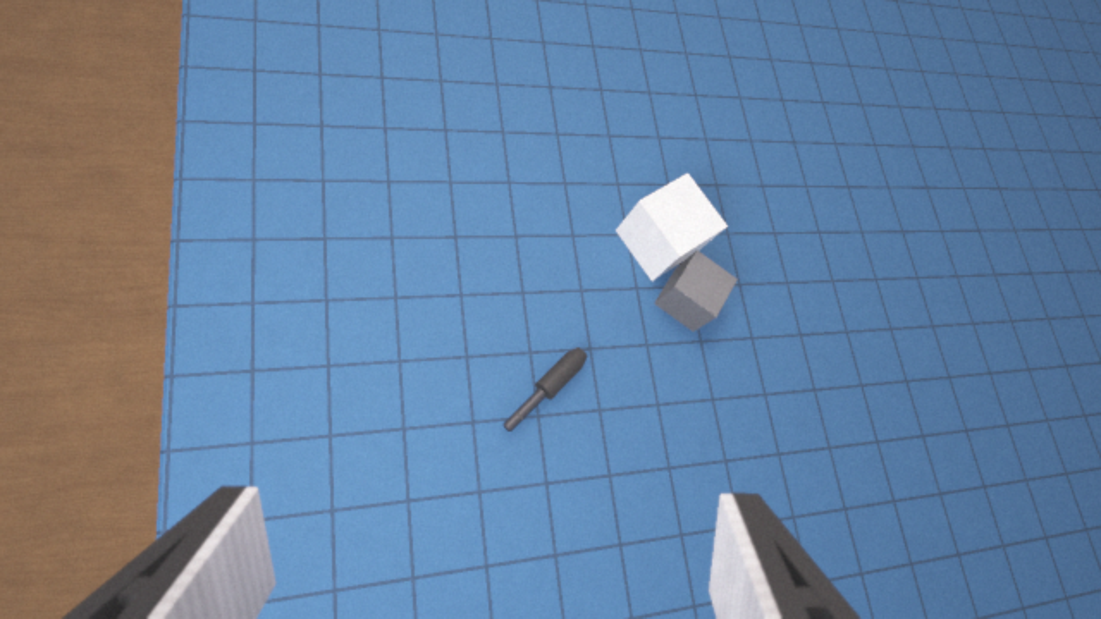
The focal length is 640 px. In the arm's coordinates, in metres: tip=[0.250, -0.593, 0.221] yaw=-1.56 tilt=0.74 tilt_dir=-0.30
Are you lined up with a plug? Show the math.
Plug: pixel (549, 386)
Going straight down, the gripper lands at: (407, 532)
Gap right in the picture ≈ 0.070 m
Gap up in the picture ≈ 0.077 m
Picture right, in the arm's axes = (cos(yaw), sin(yaw)) = (cos(-1.56), sin(-1.56)) = (0.011, -1.000)
Picture up, in the arm's axes = (-sin(yaw), cos(yaw)) = (1.000, 0.011)
Move = gap right × picture right + gap up × picture up = 0.070 × (0.011, -1.000) + 0.077 × (1.000, 0.011) = (0.078, -0.069) m
Target = tip + move = (0.250, -0.593) + (0.078, -0.069) = (0.328, -0.662) m
Distance to move = √(0.078² + (-0.069)²) = 0.104 m
Lined up (within 0.02 m)? 0.104 ≥ 0.02, so no
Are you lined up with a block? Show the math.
Block: pixel (695, 291)
Going straight down, the gripper lands at: (407, 532)
Gap right in the picture ≈ 0.153 m
Gap up in the picture ≈ 0.136 m
Picture right, in the arm's axes = (cos(yaw), sin(yaw)) = (cos(-1.56), sin(-1.56)) = (0.011, -1.000)
Picture up, in the arm's axes = (-sin(yaw), cos(yaw)) = (1.000, 0.011)
Move = gap right × picture right + gap up × picture up = 0.153 × (0.011, -1.000) + 0.136 × (1.000, 0.011) = (0.138, -0.152) m
Target = tip + move = (0.250, -0.593) + (0.138, -0.152) = (0.388, -0.745) m
Distance to move = √(0.138² + (-0.152)²) = 0.205 m
Lined up (within 0.02 m)? 0.205 ≥ 0.02, so no
